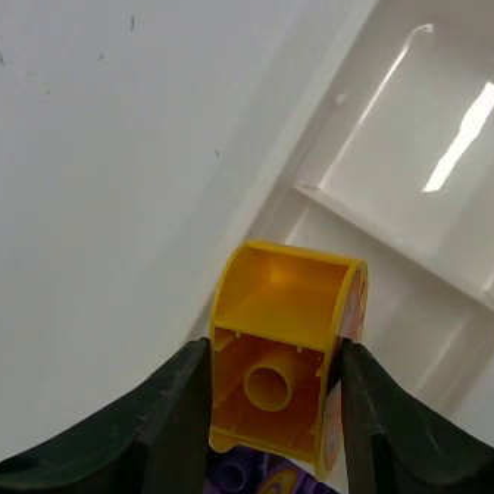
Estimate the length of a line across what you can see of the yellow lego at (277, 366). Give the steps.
Real size ≈ 5.4 cm
Opposite edges: (262, 450), (300, 249)
Size in pixels = √((300 - 262)² + (450 - 249)²) = 205 px
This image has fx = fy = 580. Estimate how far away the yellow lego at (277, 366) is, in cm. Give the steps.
Depth = focal length · real size / size in pixels = 580 · 5.4 / 205 = 15.3 cm
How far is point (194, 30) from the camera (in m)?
0.242
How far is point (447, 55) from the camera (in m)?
0.221
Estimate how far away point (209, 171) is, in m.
0.248
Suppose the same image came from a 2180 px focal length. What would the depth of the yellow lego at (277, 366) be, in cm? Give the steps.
Depth = focal length · real size / size in pixels = 2180 · 5.4 / 205 = 57.4 cm
